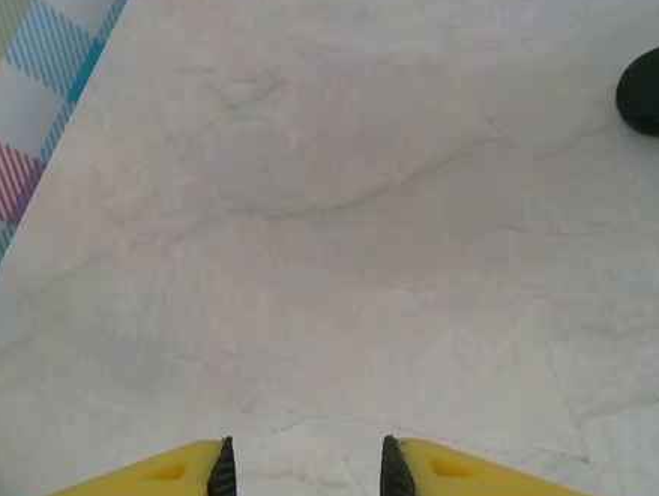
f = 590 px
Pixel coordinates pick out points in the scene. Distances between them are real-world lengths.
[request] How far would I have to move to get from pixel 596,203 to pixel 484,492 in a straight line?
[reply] approximately 11.1 inches
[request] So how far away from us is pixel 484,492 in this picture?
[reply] approximately 2.8 inches
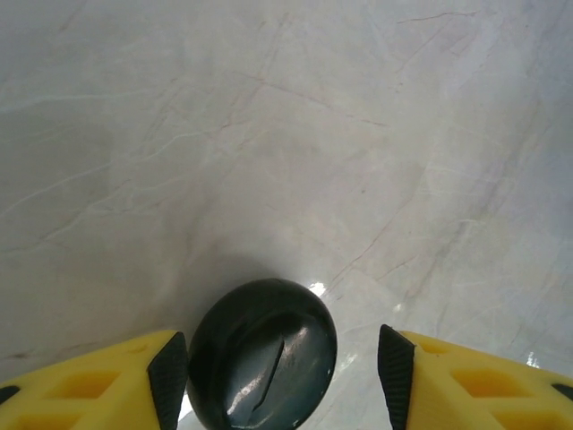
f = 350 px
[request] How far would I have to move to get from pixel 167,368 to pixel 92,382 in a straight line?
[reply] approximately 0.7 inches
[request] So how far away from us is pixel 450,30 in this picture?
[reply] approximately 6.1 inches
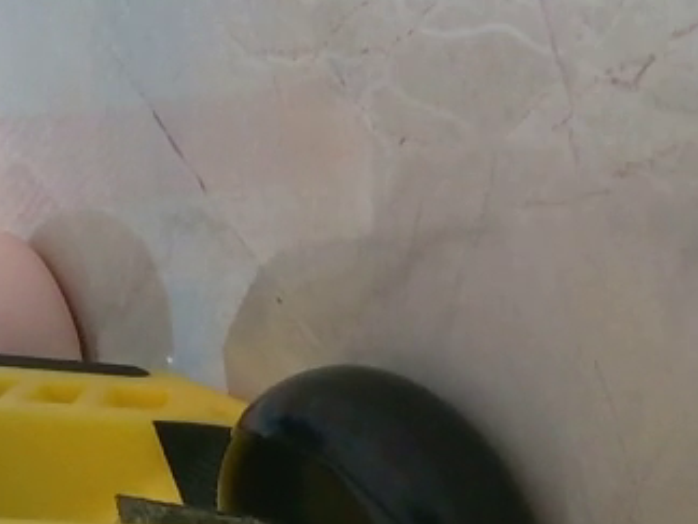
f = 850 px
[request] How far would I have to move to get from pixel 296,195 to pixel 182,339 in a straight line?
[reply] approximately 2.0 inches
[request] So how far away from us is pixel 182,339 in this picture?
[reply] approximately 6.1 inches
